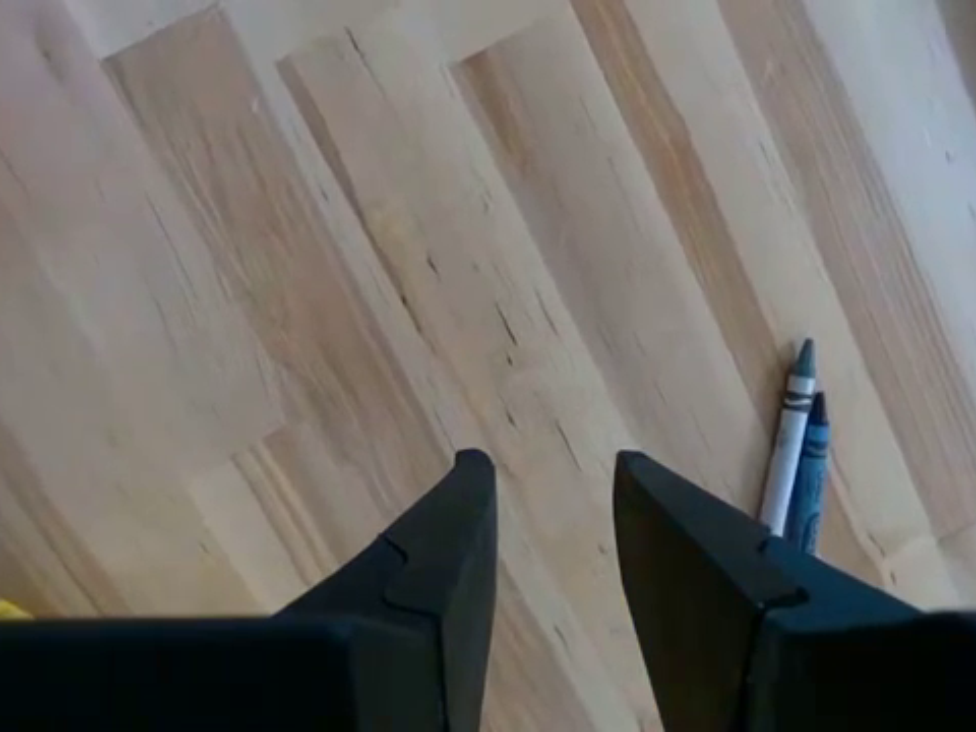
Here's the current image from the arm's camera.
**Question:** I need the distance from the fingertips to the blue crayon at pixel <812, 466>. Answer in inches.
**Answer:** approx. 6.1 inches

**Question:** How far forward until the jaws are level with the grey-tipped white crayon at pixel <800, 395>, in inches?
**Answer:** approx. 4.4 inches

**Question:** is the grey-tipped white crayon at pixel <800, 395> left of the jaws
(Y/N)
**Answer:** N

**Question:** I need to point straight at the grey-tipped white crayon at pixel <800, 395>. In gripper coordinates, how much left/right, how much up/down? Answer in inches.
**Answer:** right: 3.6 inches, then down: 1.3 inches

